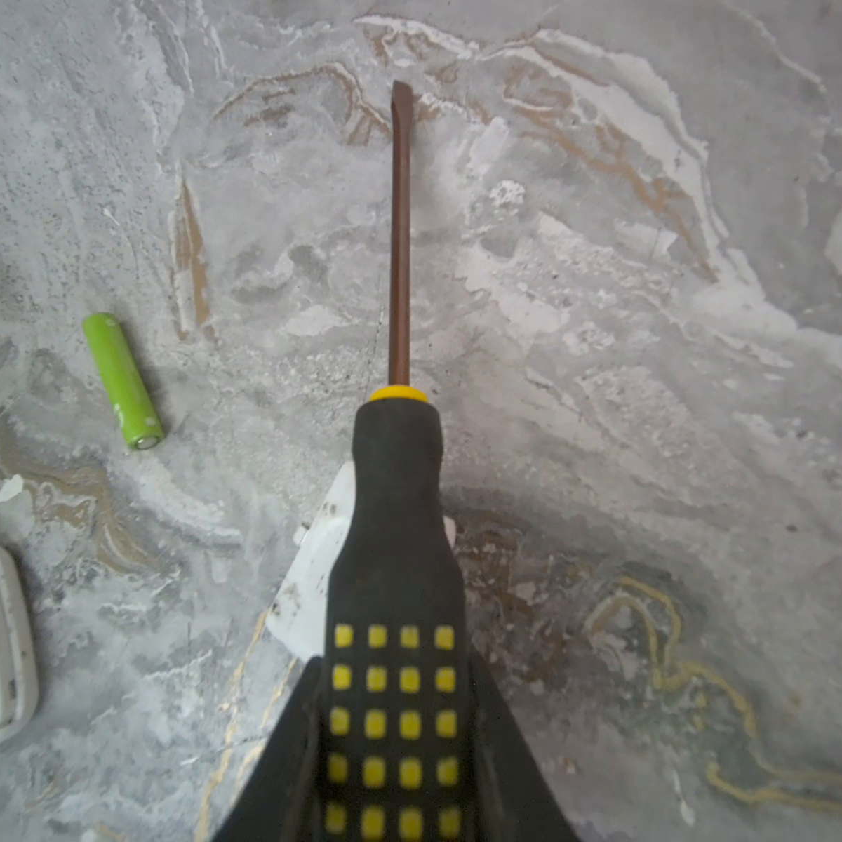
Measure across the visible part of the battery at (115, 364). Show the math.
True size ≈ 4.6 cm
Endpoints: (95, 313), (149, 448)
Size in pixels = √((149 - 95)² + (448 - 313)²) = 145 px
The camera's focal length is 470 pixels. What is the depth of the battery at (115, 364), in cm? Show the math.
Depth = focal length · true size / size in pixels = 470 · 4.6 / 145 = 14.9 cm
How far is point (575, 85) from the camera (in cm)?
13.0
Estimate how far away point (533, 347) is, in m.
0.123
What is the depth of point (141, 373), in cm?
15.1
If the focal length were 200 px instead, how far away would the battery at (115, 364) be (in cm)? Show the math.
Depth = focal length · true size / size in pixels = 200 · 4.6 / 145 = 6.3 cm
